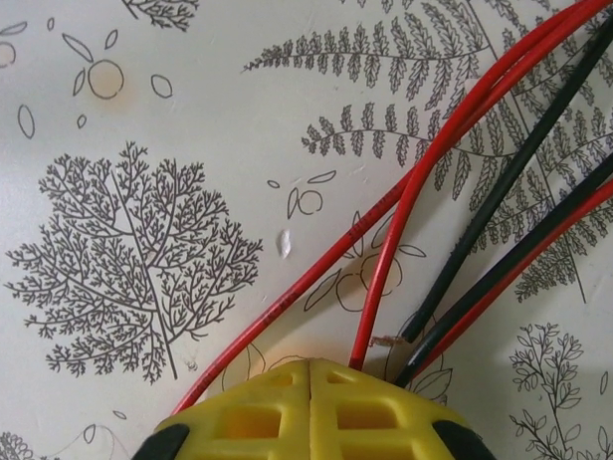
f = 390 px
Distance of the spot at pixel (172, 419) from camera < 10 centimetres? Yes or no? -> yes
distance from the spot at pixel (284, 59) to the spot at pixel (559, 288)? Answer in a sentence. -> Measured in 3D, the distance from the spot at pixel (284, 59) to the spot at pixel (559, 288) is 8.7 centimetres.
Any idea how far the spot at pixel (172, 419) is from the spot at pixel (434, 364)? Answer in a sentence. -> The distance separating the spot at pixel (172, 419) and the spot at pixel (434, 364) is roughly 6.3 centimetres.
